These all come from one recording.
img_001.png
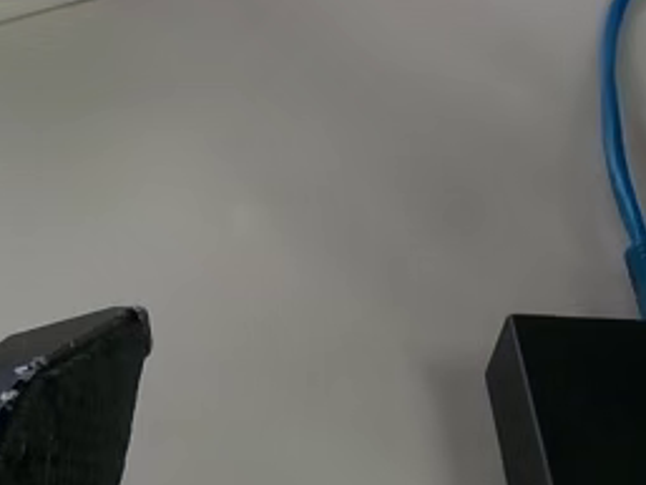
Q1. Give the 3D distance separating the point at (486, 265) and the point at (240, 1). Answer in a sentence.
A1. A string stretched from the point at (486, 265) to the point at (240, 1) would measure 116 mm.

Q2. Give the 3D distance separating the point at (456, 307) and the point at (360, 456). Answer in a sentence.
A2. distance from the point at (456, 307) to the point at (360, 456) is roughly 44 mm

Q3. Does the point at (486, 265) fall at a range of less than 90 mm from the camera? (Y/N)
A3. N.

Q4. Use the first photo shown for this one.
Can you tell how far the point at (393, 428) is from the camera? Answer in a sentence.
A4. From where the picture was taken, the point at (393, 428) is about 179 mm away.

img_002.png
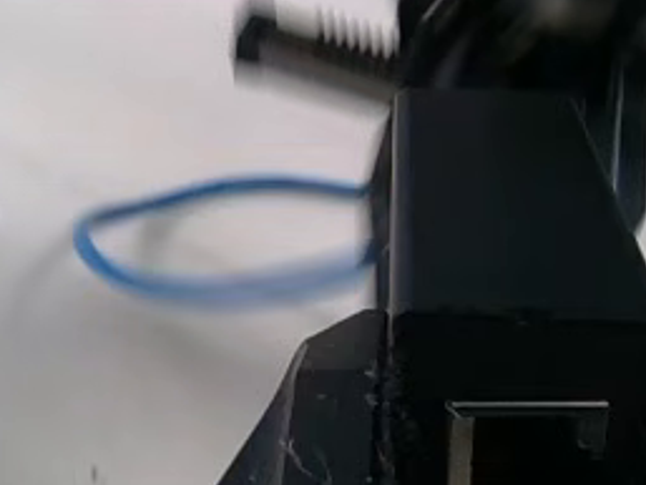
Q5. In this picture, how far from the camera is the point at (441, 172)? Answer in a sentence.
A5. Along the camera's viewing axis, the point at (441, 172) is 100 mm out.

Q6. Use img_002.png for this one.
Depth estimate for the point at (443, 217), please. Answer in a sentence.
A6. The point at (443, 217) lies at roughly 90 mm from the camera.

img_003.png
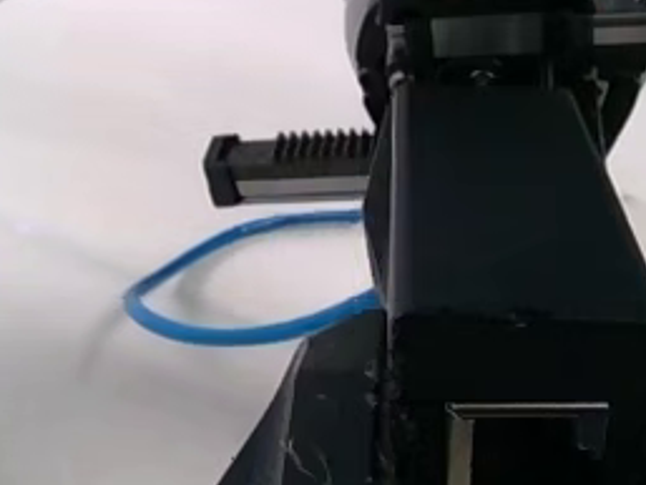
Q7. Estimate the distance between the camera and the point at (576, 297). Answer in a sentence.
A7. Along the camera's viewing axis, the point at (576, 297) is 76 mm out.

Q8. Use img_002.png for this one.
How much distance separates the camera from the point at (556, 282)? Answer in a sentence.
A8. The point at (556, 282) sits 77 mm from the camera.

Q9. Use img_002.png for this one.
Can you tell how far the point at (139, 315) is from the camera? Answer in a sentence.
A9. The distance between the lens and the point at (139, 315) is 310 mm.

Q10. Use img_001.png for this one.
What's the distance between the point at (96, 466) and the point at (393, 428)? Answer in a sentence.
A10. Between the point at (96, 466) and the point at (393, 428), the distance is 100 mm.

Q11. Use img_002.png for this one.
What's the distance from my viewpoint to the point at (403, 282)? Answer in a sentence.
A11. The depth of the point at (403, 282) is 78 mm.

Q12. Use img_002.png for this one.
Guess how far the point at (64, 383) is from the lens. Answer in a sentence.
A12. The point at (64, 383) appears at a camera distance of 277 mm.

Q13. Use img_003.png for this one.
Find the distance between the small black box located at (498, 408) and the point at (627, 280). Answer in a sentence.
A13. The vector from the small black box located at (498, 408) to the point at (627, 280) has a length of 16 mm.

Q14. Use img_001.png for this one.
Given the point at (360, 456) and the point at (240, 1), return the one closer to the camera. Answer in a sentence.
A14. Of the point at (360, 456) and the point at (240, 1), the lower depth value goes to the point at (360, 456).

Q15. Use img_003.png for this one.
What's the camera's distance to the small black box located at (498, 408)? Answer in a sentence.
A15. From the lens, the small black box located at (498, 408) is about 75 mm away.

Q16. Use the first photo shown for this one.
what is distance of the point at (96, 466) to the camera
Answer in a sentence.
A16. Along the camera's viewing axis, the point at (96, 466) is 85 mm out.

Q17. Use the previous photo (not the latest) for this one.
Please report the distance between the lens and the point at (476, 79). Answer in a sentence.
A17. From where the picture was taken, the point at (476, 79) is about 163 mm away.

